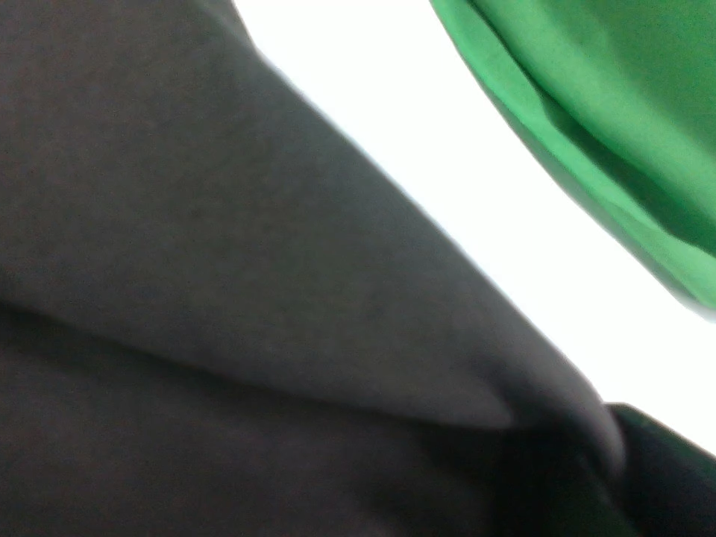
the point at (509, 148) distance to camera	22.2 centimeters.
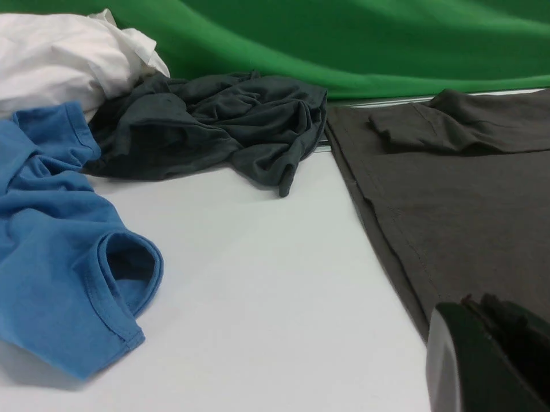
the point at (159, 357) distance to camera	31.3 centimeters.
